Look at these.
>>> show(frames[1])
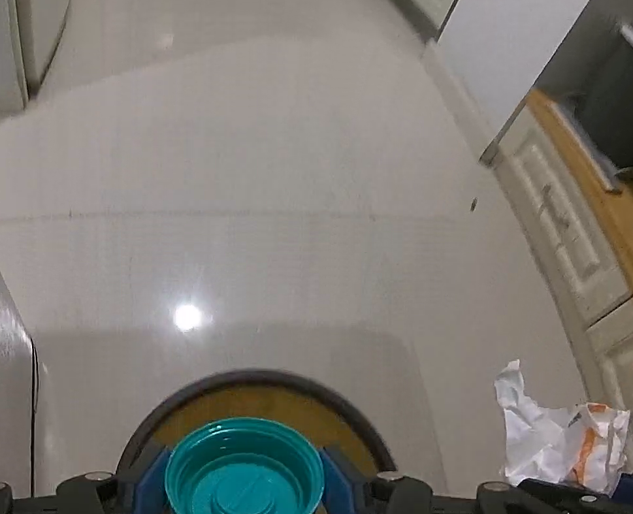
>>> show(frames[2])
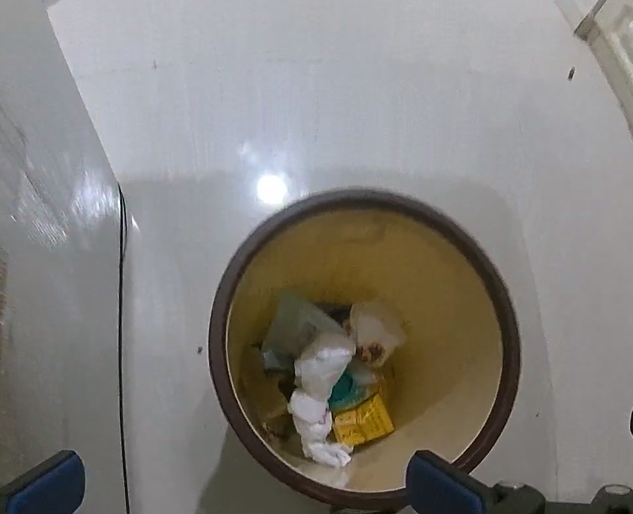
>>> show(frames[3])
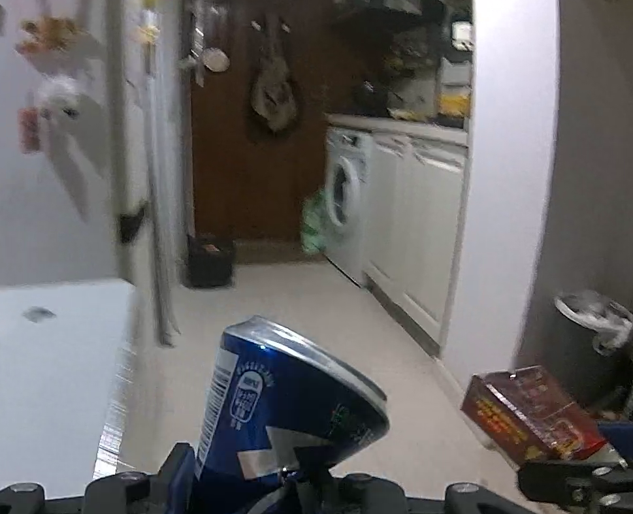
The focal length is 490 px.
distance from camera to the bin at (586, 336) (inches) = 44.2
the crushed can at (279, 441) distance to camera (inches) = 4.2
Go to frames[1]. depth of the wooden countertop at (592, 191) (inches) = 33.3
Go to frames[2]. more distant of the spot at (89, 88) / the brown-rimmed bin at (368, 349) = spot at (89, 88)
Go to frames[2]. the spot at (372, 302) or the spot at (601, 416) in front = spot at (372, 302)
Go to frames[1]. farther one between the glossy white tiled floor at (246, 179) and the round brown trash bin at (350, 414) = glossy white tiled floor
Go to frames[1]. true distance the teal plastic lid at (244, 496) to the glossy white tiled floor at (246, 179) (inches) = 31.6
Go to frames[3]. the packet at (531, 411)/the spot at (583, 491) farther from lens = packet at (531, 411)
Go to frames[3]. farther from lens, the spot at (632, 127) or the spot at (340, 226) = spot at (340, 226)
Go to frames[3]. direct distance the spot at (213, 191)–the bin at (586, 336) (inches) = 95.4
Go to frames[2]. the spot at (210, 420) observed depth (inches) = 21.5
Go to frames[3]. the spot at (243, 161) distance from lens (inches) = 120.1
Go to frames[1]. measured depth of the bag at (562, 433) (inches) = 7.7
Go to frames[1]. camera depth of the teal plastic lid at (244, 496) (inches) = 4.8
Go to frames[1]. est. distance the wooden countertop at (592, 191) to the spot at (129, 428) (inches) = 35.9
